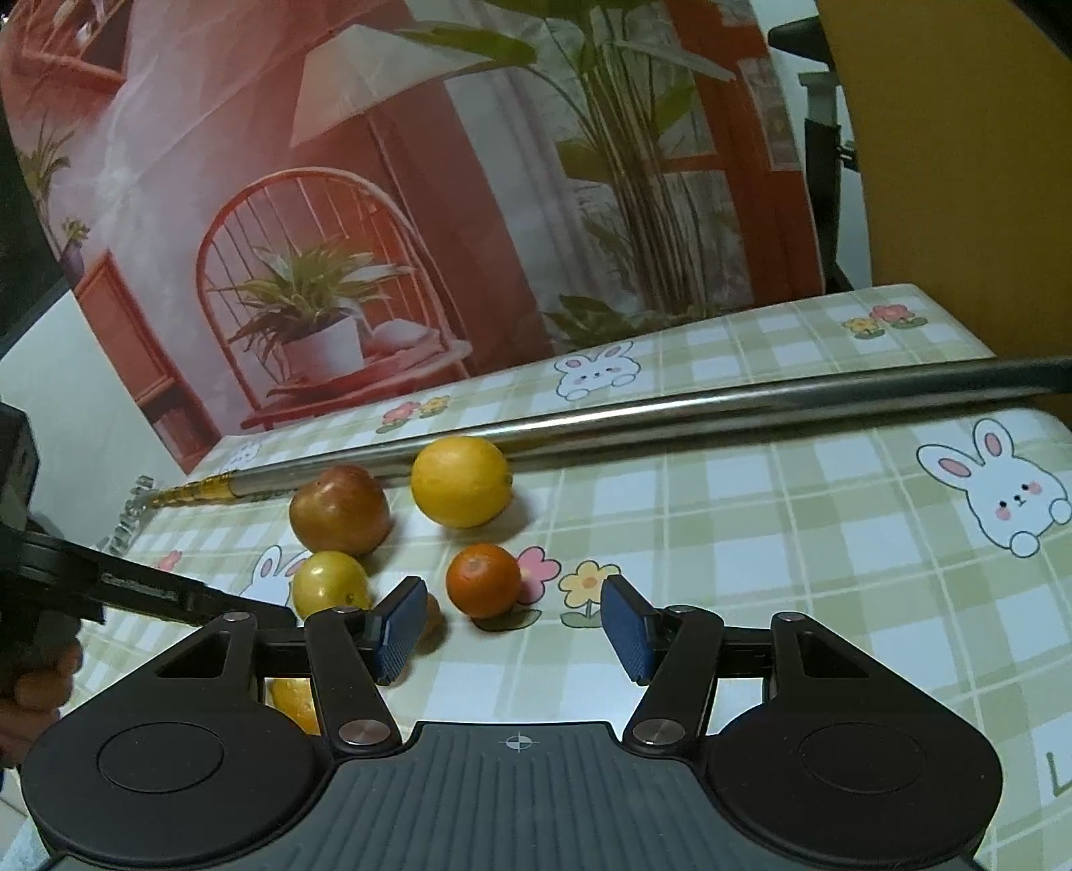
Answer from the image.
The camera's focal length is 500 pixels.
distance camera to the green checked cloth at (839, 527):
0.202 metres.
breadth of the big yellow fruit at (459, 479):
0.060 metres.
camera range to the big yellow fruit at (459, 479):
0.280 metres.
